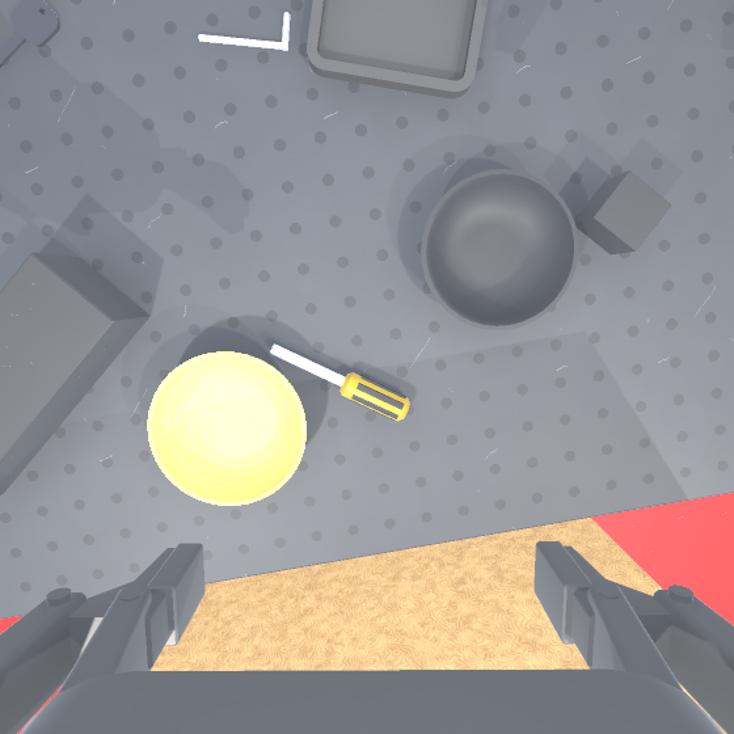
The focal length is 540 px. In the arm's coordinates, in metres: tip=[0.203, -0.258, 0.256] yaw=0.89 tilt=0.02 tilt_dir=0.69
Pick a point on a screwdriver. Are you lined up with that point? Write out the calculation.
Screwdriver: pixel (354, 387)
Going straight down, the gripper lands at: (363, 389)
Error right in the image: about -0.006 m
Error up in the image: about 0.001 m
Image right, in the arm's axes = (cos(yaw), sin(yaw)) = (cos(0.89), sin(0.89)) = (0.629, 0.777)
Image up, in the arm's axes = (-sin(yaw), cos(yaw)) = (-0.777, 0.629)
Move = error right * image right + error up * image up = -0.006 * (0.629, 0.777) + 0.001 * (-0.777, 0.629) = (-0.005, -0.004) m
Target = tip + move = (0.203, -0.258) + (-0.005, -0.004) = (0.198, -0.262) m
Length of the move = sqrt((-0.005)^2 + (-0.004)^2) = 0.006 m
Lined up (within 0.02 m)? 0.006 < 0.02, so yes
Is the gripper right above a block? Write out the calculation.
Block: pixel (54, 349)
Going straight down, the gripper lands at: (363, 389)
Error right in the image: about -0.195 m
Error up in the image: about 0.035 m
Image right, in the arm's axes = (cos(yaw), sin(yaw)) = (cos(0.89), sin(0.89)) = (0.629, 0.777)
Image up, in the arm's axes = (-sin(yaw), cos(yaw)) = (-0.777, 0.629)
Move = error right * image right + error up * image up = -0.195 * (0.629, 0.777) + 0.035 * (-0.777, 0.629) = (-0.150, -0.130) m
Target = tip + move = (0.203, -0.258) + (-0.150, -0.130) = (0.053, -0.388) m
Length of the move = sqrt((-0.150)^2 + (-0.130)^2) = 0.198 m
Lined up (within 0.02 m)? 0.198 >= 0.02, so no
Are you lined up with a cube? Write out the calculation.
Cube: pixel (621, 214)
Going straight down, the gripper lands at: (363, 389)
Error right in the image: about 0.172 m
Error up in the image: about 0.120 m
Image right, in the arm's axes = (cos(yaw), sin(yaw)) = (cos(0.89), sin(0.89)) = (0.629, 0.777)
Image up, in the arm's axes = (-sin(yaw), cos(yaw)) = (-0.777, 0.629)
Move = error right * image right + error up * image up = 0.172 * (0.629, 0.777) + 0.120 * (-0.777, 0.629) = (0.015, 0.209) m
Target = tip + move = (0.203, -0.258) + (0.015, 0.209) = (0.218, -0.049) m
Length of the move = sqrt(0.015^2 + 0.209^2) = 0.210 m
Lined up (within 0.02 m)? 0.210 >= 0.02, so no
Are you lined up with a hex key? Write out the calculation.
Hex key: pixel (253, 42)
Going straight down, the gripper lands at: (363, 389)
Error right in the image: about -0.074 m
Error up in the image: about 0.239 m
Image right, in the arm's axes = (cos(yaw), sin(yaw)) = (cos(0.89), sin(0.89)) = (0.629, 0.777)
Image up, in the arm's axes = (-sin(yaw), cos(yaw)) = (-0.777, 0.629)
Move = error right * image right + error up * image up = -0.074 * (0.629, 0.777) + 0.239 * (-0.777, 0.629) = (-0.232, 0.093) m
Target = tip + move = (0.203, -0.258) + (-0.232, 0.093) = (-0.029, -0.165) m
Length of the move = sqrt((-0.232)^2 + 0.093^2) = 0.250 m
Lined up (within 0.02 m)? 0.250 >= 0.02, so no
